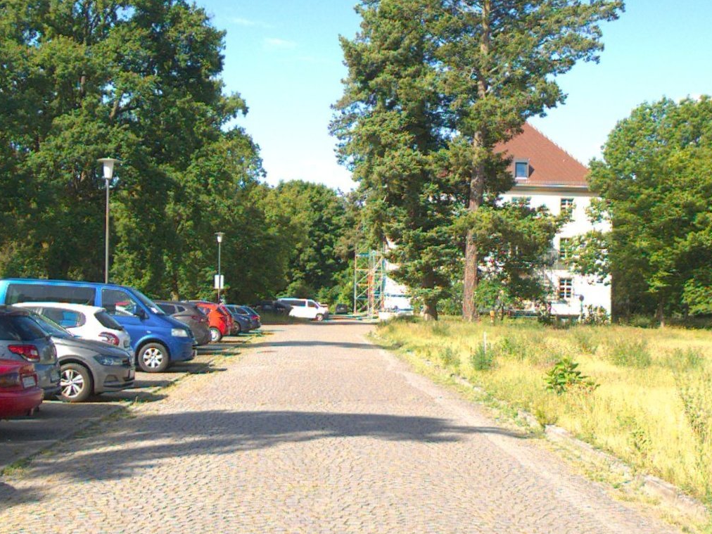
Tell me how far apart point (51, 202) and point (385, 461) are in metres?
56.8

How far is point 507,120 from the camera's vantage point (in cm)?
6178

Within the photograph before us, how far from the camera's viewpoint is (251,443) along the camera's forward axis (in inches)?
484

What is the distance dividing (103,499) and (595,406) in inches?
342

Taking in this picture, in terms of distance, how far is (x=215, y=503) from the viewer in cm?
852

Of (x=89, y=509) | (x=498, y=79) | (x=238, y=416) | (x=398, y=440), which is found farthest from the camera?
(x=498, y=79)

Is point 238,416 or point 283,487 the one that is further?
point 238,416

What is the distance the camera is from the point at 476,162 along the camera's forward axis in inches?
2653

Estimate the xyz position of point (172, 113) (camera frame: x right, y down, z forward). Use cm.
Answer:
(-1219, -966, 7559)

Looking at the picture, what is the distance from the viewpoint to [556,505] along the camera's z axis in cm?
894

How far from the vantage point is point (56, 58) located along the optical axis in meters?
71.9

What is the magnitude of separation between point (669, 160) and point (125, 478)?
2603 inches

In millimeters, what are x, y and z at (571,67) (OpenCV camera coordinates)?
(12235, -10830, 64904)

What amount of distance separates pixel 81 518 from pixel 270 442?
14.4 ft

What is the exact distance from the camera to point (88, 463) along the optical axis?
1088cm

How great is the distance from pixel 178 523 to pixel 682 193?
65.5m

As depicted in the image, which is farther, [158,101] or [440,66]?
[158,101]

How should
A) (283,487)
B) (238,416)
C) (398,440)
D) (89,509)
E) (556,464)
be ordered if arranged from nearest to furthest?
1. (89,509)
2. (283,487)
3. (556,464)
4. (398,440)
5. (238,416)

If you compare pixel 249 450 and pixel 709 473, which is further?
pixel 249 450

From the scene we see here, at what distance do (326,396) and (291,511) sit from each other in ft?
34.7

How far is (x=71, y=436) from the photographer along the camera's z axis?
1342 cm

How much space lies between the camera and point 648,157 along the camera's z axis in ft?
247

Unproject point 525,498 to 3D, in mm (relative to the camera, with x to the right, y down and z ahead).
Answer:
(1377, 1786, 9151)
